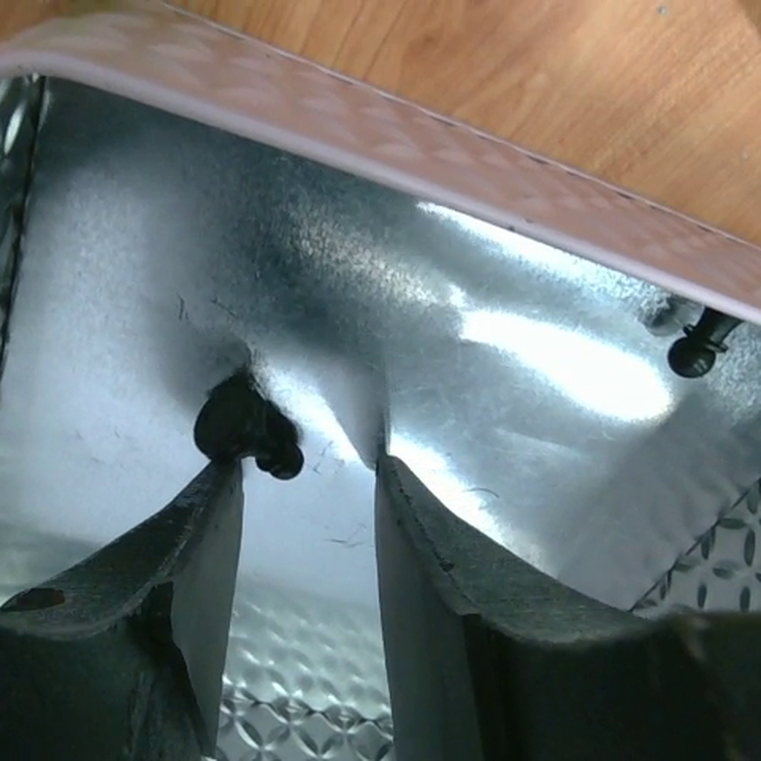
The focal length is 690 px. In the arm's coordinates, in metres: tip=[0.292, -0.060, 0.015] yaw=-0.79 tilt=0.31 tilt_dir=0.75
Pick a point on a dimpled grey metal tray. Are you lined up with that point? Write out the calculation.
Dimpled grey metal tray: pixel (156, 254)
Going straight down, the gripper lands at: (308, 453)
Offset right in the picture ≈ -0.029 m
Offset up in the picture ≈ 0.048 m
Picture right, in the arm's axes = (cos(yaw), sin(yaw)) = (cos(-0.79), sin(-0.79)) = (0.704, -0.710)
Picture up, in the arm's axes = (-sin(yaw), cos(yaw)) = (0.710, 0.704)
Move = offset right · picture right + offset up · picture up = -0.029 · (0.704, -0.710) + 0.048 · (0.710, 0.704) = (0.014, 0.054) m
Goal = tip + move = (0.292, -0.060) + (0.014, 0.054) = (0.306, -0.006) m
Distance to move = √(0.014² + 0.054²) = 0.056 m
Lined up (within 0.02 m)? 0.056 ≥ 0.02, so no
